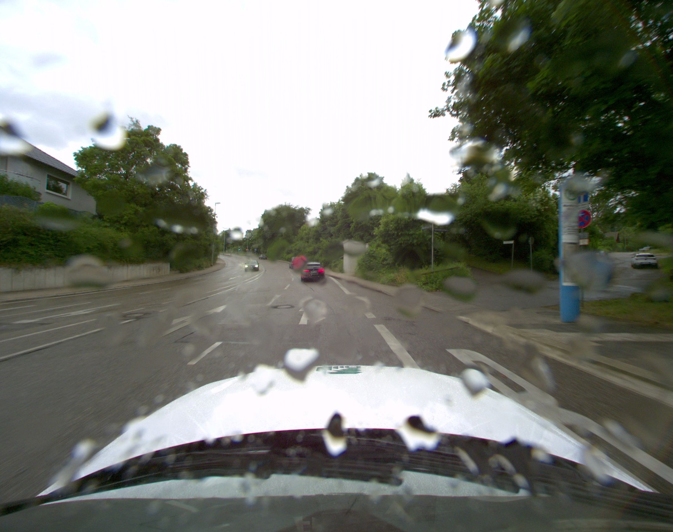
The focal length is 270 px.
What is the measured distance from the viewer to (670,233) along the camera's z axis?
20.1 feet

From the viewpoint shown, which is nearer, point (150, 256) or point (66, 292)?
point (66, 292)

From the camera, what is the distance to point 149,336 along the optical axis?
5.92 metres

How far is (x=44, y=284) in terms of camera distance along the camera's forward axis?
50.9 ft

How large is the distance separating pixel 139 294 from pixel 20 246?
7185 millimetres

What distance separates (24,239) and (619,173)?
25566 millimetres

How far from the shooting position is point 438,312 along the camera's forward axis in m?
8.47

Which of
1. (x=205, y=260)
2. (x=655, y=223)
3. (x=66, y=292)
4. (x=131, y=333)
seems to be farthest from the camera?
(x=205, y=260)

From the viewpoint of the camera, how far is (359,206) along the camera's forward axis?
145 ft

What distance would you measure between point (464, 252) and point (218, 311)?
28067mm

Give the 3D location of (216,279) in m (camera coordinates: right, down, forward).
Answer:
(-10.50, 1.14, 23.80)

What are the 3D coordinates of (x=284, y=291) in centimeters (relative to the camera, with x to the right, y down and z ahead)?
(-281, 134, 1470)

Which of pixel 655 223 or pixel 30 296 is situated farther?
pixel 30 296

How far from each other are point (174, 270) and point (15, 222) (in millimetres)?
15423

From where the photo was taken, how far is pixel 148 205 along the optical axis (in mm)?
24033

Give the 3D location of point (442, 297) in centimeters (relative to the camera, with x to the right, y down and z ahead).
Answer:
(441, 130, 1143)

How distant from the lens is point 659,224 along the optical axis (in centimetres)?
639

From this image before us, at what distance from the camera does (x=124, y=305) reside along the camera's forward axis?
10.1m

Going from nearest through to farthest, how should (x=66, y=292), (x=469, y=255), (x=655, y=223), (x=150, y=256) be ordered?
(x=655, y=223) < (x=66, y=292) < (x=150, y=256) < (x=469, y=255)

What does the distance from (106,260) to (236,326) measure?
63.0 feet

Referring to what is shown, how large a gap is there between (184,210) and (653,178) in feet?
99.0

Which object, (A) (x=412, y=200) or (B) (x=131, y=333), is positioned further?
(A) (x=412, y=200)

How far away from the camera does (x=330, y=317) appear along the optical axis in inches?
305
